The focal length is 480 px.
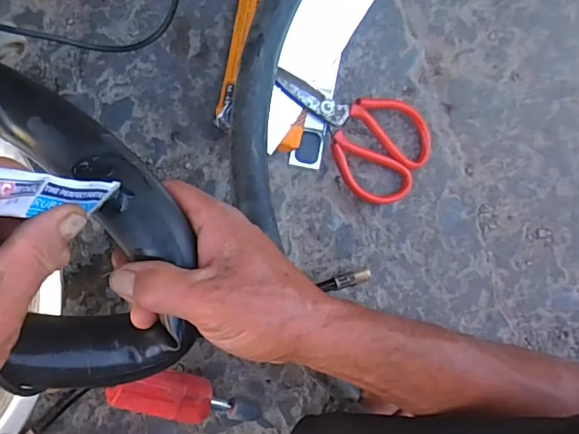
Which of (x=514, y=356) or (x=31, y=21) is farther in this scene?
(x=31, y=21)

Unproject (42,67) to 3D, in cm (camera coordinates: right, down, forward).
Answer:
(-22.6, -13.7, 42.0)

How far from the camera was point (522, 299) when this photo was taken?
0.555 meters

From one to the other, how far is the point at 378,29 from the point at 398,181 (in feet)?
0.505

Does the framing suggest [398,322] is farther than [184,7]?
No

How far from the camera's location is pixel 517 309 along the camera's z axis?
0.554 meters

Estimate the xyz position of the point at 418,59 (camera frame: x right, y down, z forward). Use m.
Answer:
(0.132, -0.163, 0.514)

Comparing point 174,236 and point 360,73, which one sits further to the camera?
point 360,73

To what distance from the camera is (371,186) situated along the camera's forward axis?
1.652 feet

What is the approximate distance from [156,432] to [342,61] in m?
0.407

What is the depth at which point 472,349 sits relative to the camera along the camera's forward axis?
0.281 meters

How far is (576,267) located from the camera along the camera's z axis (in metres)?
0.573

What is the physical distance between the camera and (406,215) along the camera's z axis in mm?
513

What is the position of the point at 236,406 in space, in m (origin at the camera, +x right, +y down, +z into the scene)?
(-0.051, 0.180, 0.457)

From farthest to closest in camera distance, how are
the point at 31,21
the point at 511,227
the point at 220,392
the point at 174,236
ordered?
1. the point at 511,227
2. the point at 220,392
3. the point at 31,21
4. the point at 174,236

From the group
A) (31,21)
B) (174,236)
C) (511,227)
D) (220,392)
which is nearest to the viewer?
(174,236)

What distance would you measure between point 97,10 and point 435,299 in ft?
1.446

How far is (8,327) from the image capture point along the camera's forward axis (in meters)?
0.191

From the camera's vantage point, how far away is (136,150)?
1.454ft

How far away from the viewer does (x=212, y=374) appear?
1.547 ft

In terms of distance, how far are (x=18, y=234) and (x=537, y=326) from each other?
1.784 ft

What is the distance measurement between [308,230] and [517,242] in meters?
0.234

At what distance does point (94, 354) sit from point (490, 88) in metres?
0.469
